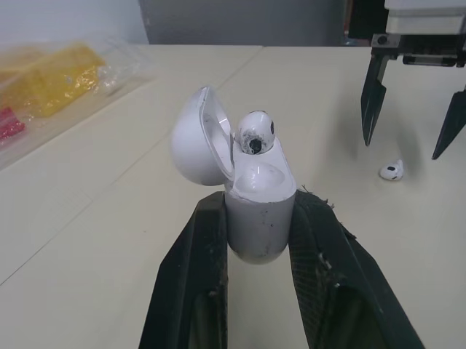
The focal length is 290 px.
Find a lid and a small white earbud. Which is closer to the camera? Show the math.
Lid: at (201, 134), depth ~ 7.1 cm
Small white earbud: at (392, 171), depth ~ 25.2 cm
Comparison: 7.1 < 25.2
Closer to the camera: lid
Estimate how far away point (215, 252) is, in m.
0.06
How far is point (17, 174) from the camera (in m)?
0.33
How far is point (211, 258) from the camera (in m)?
0.06
